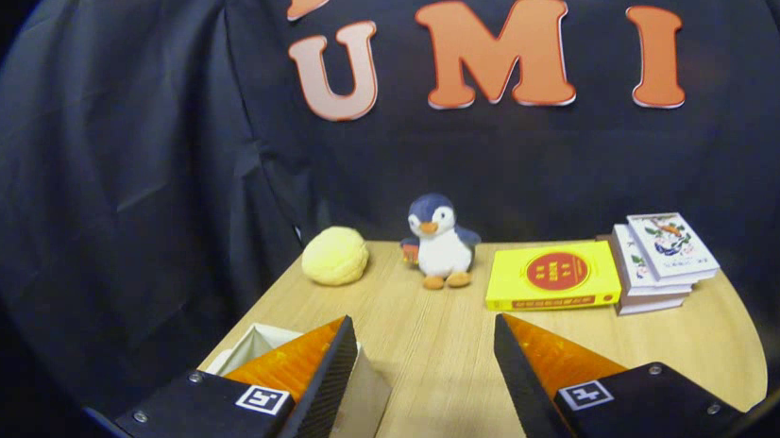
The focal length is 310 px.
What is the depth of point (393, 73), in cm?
78.8
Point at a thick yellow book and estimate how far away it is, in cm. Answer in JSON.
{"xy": [553, 275], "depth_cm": 56.0}
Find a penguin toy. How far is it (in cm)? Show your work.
Location: (439, 241)
Edges: (414, 237), (473, 250)
Size in pixels = √((473 - 414)² + (250 - 237)²) = 60 px
Actual size ≈ 13.5 cm
Depth = focal length × actual size / size in pixels = 310 × 13.5 / 60 = 69.8 cm
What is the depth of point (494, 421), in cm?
33.1
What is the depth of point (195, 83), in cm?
80.8
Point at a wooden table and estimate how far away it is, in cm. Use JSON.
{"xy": [431, 409], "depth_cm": 37.1}
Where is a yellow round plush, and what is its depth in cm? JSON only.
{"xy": [334, 256], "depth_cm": 67.4}
